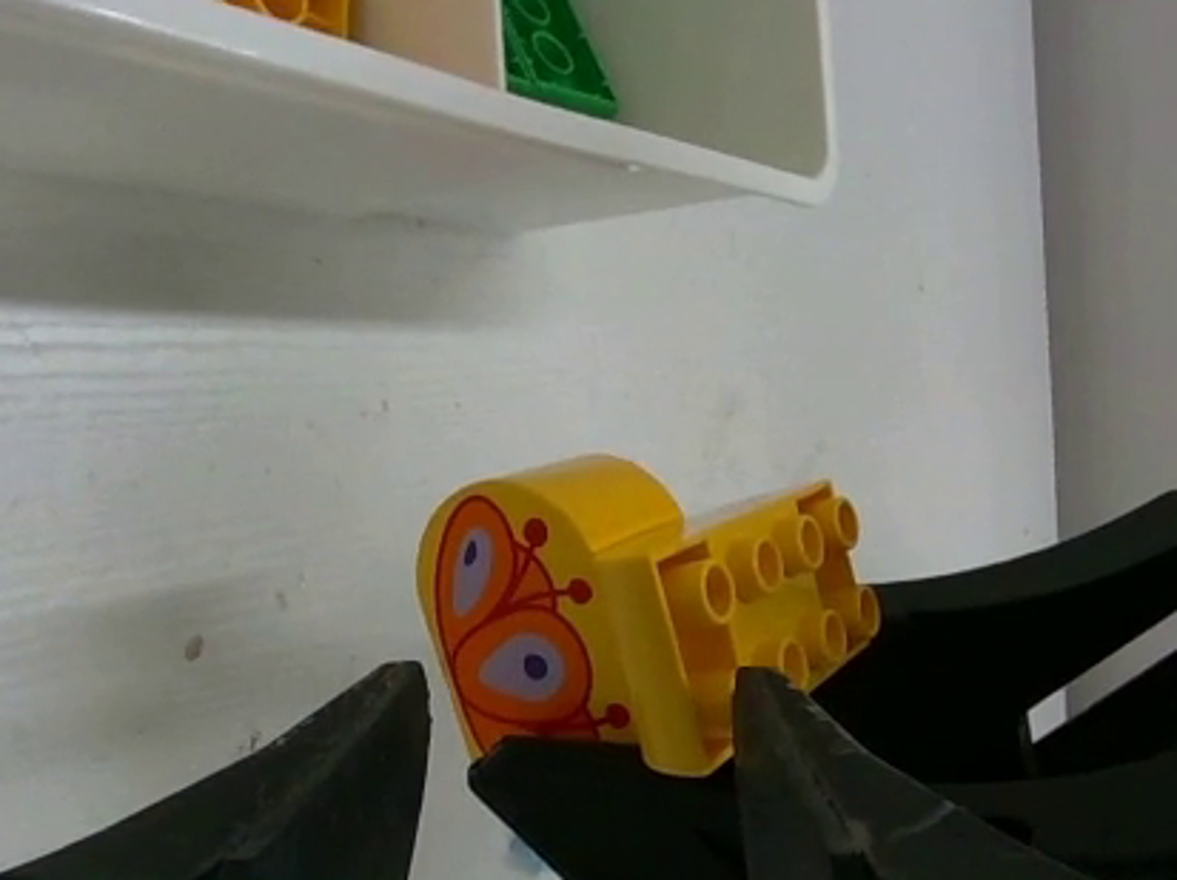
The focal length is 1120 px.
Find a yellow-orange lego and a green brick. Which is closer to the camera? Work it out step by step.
Yellow-orange lego: at (591, 616), depth ≈ 16.6 cm
Green brick: at (554, 66), depth ≈ 28.7 cm
Depths: 16.6 < 28.7
Closer to the camera: yellow-orange lego
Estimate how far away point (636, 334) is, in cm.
36.3
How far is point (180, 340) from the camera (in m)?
0.243
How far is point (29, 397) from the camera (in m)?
0.219
